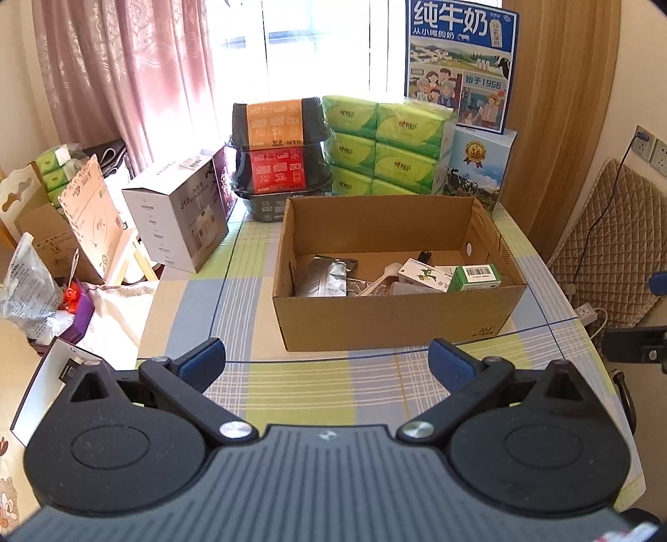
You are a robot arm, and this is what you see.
What depth would a depth sensor at the camera report for the checked bench near (x=292, y=400)?
=> 39.4 centimeters
How far away from the viewer does the spot at pixel (x=180, y=390) sit?
=> 7.3 centimeters
From the camera's point of view, which is nearer: the open brown cardboard box near (x=396, y=321) or the spot at pixel (x=257, y=130)?
=> The open brown cardboard box near (x=396, y=321)
Would the spot at pixel (x=200, y=209) be more than 100 centimeters from the camera in this shot?
=> No
Let me know the depth of the spot at pixel (x=568, y=234).
=> 84.1 centimeters
Can you tell how far the spot at pixel (x=457, y=355) is from the camera?
=> 11.1 centimeters
What's the distance to the spot at pixel (x=174, y=23) from the camera position?
=> 93.3 centimeters
